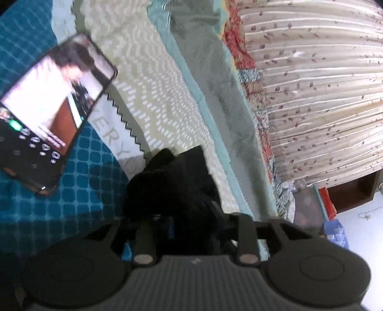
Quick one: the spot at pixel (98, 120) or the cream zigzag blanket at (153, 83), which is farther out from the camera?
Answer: The cream zigzag blanket at (153, 83).
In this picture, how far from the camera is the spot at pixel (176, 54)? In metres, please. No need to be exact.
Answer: Approx. 0.39 m.
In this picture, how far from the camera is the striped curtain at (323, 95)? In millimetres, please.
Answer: Approx. 1074 mm.
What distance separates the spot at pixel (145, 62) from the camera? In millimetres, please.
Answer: Approx. 242 mm.
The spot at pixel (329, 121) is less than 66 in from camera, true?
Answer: Yes.
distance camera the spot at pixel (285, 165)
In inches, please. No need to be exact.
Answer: Approx. 59 in.
